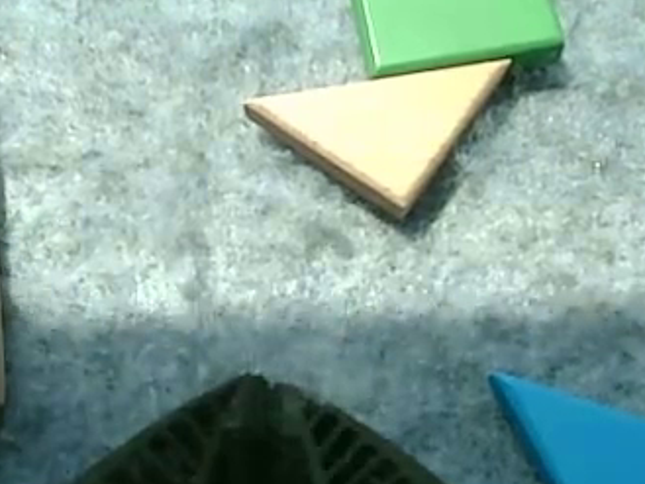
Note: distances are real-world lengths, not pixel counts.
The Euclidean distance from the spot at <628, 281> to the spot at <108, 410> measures 4 inches.
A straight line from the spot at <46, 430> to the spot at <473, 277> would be 3 inches long.
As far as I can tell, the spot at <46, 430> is 6 inches from the camera.
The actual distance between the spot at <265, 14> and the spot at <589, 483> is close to 4 inches.
